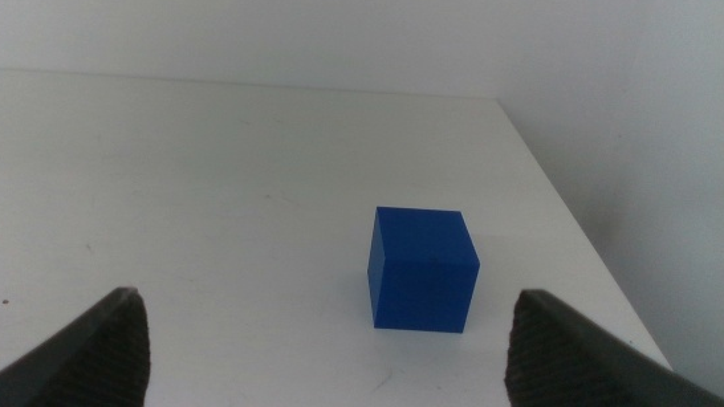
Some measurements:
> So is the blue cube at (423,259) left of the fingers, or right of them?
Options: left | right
right
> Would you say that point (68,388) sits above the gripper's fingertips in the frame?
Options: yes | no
no
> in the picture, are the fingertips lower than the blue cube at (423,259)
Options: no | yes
yes
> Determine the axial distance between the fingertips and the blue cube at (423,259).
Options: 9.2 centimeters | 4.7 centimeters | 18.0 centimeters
18.0 centimeters
